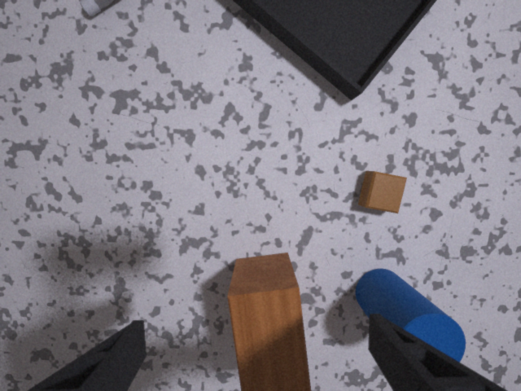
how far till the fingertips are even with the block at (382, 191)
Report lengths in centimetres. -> Approximately 8.0 centimetres.
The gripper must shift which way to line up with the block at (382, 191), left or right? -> Right.
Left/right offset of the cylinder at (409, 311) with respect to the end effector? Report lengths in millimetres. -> Right: 87 millimetres.
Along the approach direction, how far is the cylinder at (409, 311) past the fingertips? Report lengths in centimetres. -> Approximately 3.6 centimetres.
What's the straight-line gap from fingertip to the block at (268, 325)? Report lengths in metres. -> Approximately 0.039 metres.
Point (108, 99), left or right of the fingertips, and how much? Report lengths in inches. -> Left: 4.2 inches.
